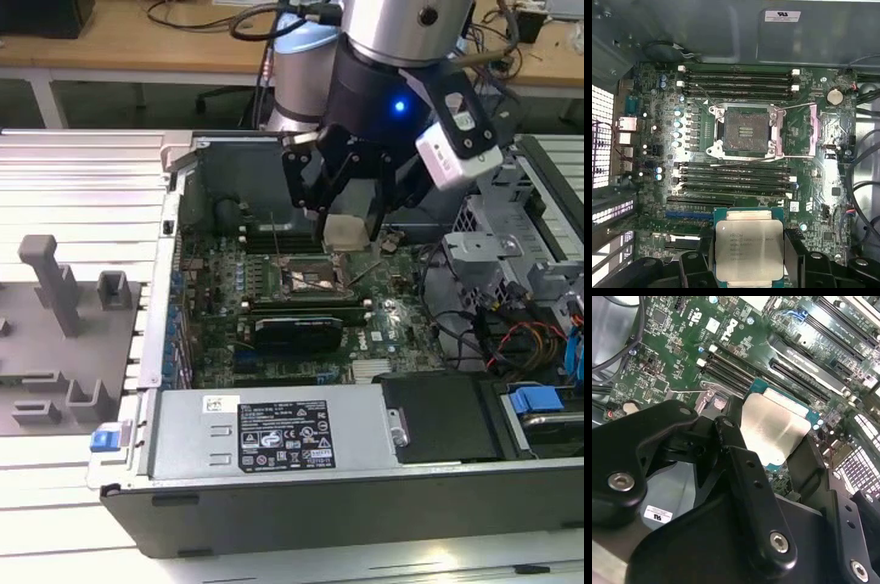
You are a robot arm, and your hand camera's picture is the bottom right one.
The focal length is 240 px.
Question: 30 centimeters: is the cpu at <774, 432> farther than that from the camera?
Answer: No

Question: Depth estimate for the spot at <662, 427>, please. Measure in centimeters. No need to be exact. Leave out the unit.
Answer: 9

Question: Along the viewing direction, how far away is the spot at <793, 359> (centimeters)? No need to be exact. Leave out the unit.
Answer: 21

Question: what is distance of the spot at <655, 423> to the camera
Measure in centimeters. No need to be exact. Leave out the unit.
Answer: 9

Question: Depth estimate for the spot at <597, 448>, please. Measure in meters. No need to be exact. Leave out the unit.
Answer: 0.07

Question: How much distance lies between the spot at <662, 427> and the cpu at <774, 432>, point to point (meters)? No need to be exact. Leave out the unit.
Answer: 0.07

